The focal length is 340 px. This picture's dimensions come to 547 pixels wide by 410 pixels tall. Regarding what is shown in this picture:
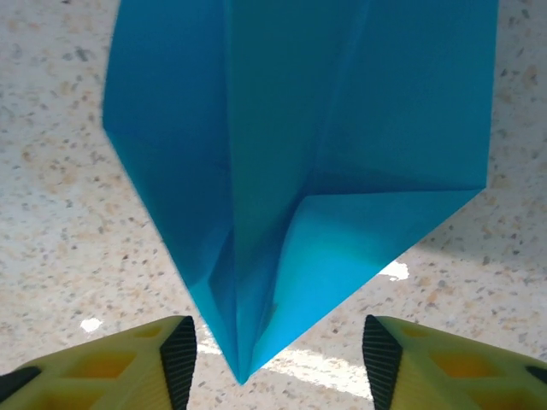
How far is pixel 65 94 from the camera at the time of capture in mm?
123

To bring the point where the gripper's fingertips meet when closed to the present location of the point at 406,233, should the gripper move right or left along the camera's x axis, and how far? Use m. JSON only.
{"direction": "right", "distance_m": 0.041}

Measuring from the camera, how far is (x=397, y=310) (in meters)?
0.12

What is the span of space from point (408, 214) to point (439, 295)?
1.40 inches

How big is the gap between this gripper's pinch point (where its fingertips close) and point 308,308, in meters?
0.04

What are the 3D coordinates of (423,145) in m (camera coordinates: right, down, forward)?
(0.044, -0.019, 0.099)

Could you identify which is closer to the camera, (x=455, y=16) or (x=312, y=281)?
(x=455, y=16)

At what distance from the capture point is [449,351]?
0.07m

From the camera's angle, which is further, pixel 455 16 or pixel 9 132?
pixel 9 132

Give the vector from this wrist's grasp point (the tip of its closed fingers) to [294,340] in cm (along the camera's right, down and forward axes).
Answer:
(0.7, 1.9, 4.2)

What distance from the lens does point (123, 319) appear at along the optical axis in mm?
159

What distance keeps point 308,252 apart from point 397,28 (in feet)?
0.24

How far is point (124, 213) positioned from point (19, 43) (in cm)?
7.1

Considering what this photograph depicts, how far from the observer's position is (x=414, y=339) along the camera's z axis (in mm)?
73

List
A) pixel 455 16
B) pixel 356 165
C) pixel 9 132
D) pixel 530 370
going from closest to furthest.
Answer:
pixel 530 370, pixel 455 16, pixel 356 165, pixel 9 132

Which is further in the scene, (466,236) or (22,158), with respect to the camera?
(22,158)

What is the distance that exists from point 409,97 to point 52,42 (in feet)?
0.40

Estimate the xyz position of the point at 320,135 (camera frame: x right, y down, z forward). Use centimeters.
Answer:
(1.4, -2.3, 10.4)

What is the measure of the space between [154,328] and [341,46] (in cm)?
9.0

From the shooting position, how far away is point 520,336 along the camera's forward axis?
0.12 metres

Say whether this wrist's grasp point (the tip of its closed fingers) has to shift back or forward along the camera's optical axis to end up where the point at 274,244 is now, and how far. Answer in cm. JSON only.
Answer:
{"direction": "forward", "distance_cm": 2.2}

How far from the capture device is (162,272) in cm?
14.3

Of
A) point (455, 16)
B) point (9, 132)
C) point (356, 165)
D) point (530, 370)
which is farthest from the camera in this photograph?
point (9, 132)

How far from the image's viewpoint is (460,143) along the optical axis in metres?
0.10

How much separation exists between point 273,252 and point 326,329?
4.4cm

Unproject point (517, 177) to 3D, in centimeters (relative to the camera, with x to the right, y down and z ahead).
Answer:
(7.3, -0.9, 9.9)

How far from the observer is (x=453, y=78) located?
9.0cm
